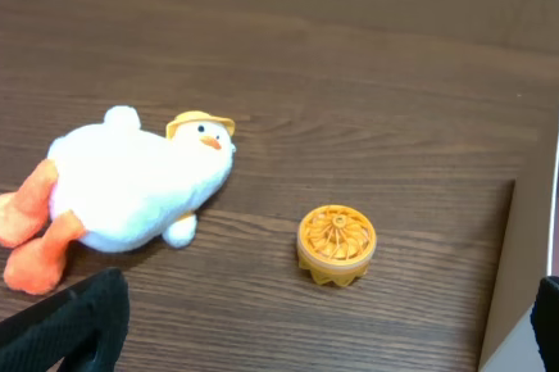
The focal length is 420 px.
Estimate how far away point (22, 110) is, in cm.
36.7
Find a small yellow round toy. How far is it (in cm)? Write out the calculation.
Location: (336, 231)
Opposite edges: (337, 205), (337, 284)
Size in pixels = 284 − 205 = 79 px
Actual size ≈ 5.4 cm
Depth = focal length × actual size ÷ size in pixels = 420 × 5.4 ÷ 79 = 28.7 cm
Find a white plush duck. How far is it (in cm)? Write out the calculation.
Location: (122, 181)
Opposite edges: (91, 124), (132, 247)
Size in pixels = √((132 − 91)² + (247 − 124)²) = 130 px
Actual size ≈ 7.8 cm
Depth = focal length × actual size ÷ size in pixels = 420 × 7.8 ÷ 130 = 25.2 cm
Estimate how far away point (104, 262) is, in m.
0.263
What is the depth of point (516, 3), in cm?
56.2
